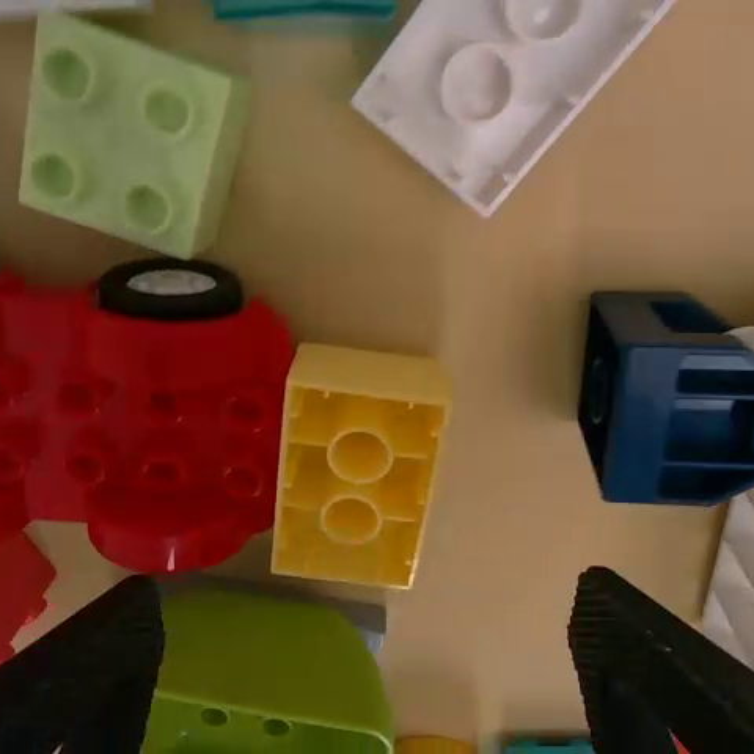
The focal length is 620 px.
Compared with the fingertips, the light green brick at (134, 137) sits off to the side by 3.9 cm left.
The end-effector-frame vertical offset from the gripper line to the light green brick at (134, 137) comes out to 6.5 cm up.
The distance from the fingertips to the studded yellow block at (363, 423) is 3.7 cm.
